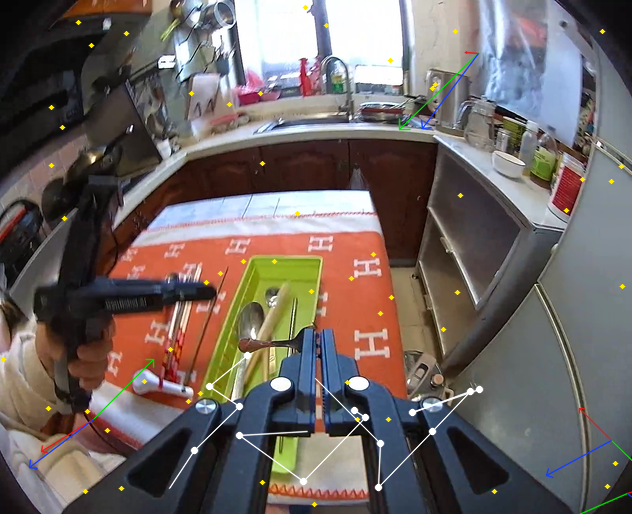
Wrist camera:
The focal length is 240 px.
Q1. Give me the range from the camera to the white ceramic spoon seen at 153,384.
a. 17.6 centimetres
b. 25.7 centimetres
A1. b

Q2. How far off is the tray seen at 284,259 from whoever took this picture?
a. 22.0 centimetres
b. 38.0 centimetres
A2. b

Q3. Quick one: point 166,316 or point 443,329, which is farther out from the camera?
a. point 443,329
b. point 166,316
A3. a

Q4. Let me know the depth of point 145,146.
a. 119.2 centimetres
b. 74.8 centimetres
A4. b

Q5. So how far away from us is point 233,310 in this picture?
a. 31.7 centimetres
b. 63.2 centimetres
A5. a

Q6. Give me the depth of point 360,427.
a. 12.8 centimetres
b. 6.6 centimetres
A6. b

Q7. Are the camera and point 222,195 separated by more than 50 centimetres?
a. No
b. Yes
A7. b

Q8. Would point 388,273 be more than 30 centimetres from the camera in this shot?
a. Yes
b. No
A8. a

